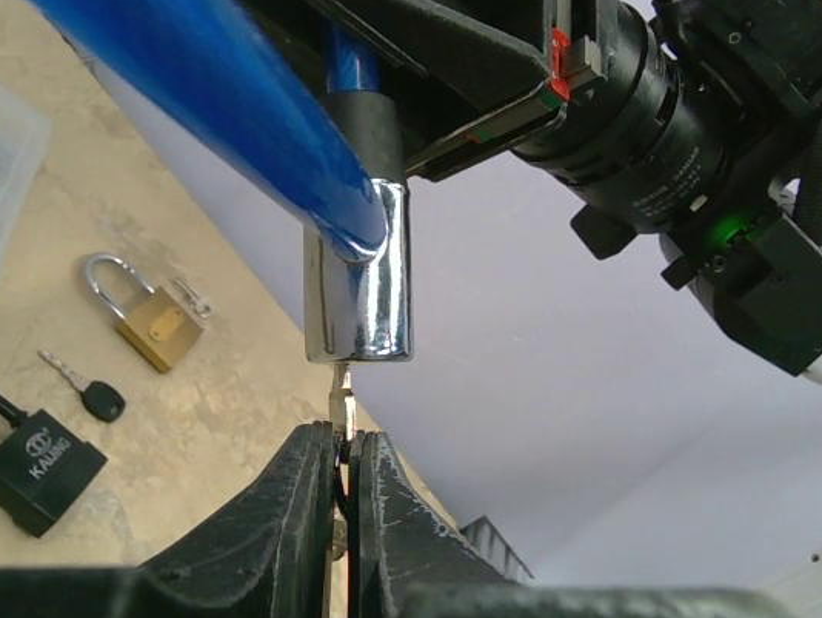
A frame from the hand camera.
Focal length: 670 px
which is closer to the gripper fingertips, the brass padlock at 159,327 or the small key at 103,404? The small key
On screen, must the black padlock at 31,473 move down or up to reach the brass padlock at 159,327? Up
In the photo, is the brass padlock at 159,327 further right or further left than the black padlock at 31,473? Right
depth check: moving the black padlock at 31,473 to the brass padlock at 159,327, does it go closer to the camera or farther from it? Farther
